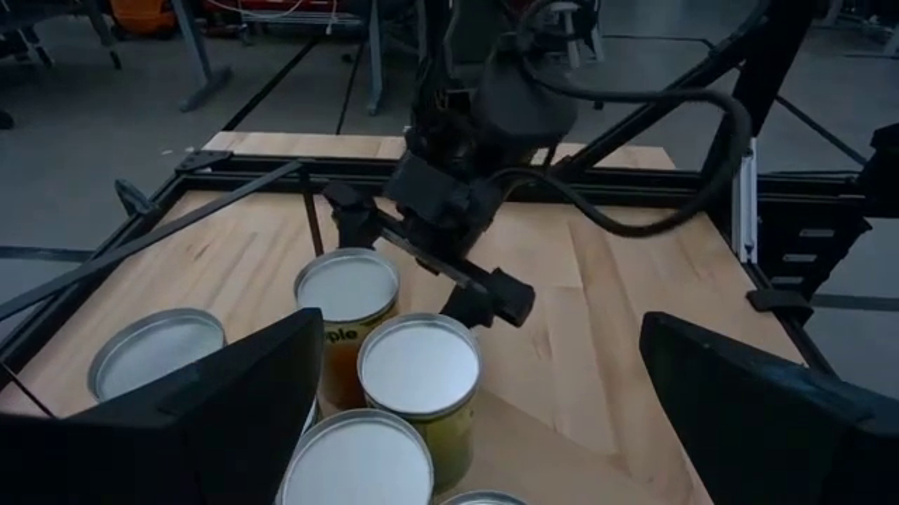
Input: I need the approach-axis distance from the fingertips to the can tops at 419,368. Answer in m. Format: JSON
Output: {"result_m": 0.109}
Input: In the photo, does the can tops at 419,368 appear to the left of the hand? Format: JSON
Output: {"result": true}
